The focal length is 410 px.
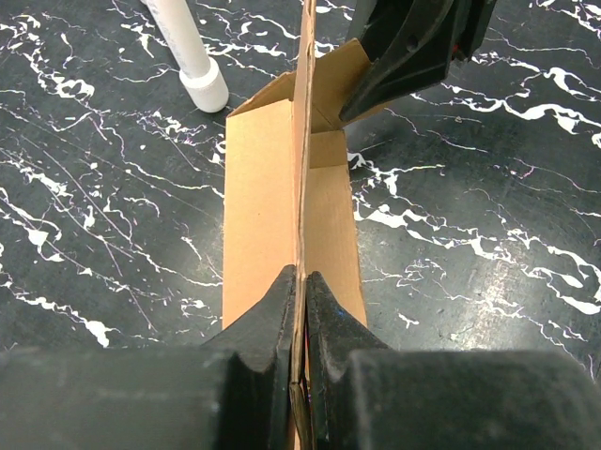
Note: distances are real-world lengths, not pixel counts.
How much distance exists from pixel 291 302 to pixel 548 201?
0.979 ft

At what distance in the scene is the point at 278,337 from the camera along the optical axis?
8.4 cm

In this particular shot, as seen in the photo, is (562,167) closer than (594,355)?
No

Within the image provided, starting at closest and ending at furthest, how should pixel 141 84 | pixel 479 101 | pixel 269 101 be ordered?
pixel 269 101 < pixel 479 101 < pixel 141 84

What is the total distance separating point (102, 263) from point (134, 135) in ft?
0.414

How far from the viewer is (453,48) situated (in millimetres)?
261

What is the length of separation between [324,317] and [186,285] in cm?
25.8

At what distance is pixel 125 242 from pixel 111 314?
6.2 cm

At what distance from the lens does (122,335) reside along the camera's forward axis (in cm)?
32.5

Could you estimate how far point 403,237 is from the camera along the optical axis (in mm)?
325

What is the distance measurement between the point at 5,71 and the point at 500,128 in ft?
1.653

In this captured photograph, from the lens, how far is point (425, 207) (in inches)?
13.06

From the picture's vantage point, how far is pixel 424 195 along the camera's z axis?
1.100 feet

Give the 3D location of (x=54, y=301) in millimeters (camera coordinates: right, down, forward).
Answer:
(-205, 64, 341)

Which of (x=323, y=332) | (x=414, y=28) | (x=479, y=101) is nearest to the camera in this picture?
(x=323, y=332)

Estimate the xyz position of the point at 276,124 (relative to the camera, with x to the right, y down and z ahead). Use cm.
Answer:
(-1.5, -6.5, 26.1)

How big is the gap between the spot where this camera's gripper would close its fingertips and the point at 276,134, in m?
0.134

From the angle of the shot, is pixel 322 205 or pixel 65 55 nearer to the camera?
pixel 322 205

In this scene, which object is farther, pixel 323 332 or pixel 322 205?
pixel 322 205

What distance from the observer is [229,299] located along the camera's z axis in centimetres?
22.6

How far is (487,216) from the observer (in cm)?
32.3

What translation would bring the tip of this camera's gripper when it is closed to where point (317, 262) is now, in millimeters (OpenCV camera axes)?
(13, 10, 167)

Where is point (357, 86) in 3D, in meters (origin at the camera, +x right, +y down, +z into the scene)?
(0.039, -0.095, 0.279)

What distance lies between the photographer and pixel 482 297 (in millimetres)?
302

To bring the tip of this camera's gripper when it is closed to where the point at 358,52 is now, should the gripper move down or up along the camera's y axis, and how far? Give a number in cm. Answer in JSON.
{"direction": "up", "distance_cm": 13.2}

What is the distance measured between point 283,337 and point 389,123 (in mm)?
312

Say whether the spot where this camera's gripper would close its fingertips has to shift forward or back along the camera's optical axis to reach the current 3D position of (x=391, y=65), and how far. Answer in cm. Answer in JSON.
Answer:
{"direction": "forward", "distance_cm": 9.9}
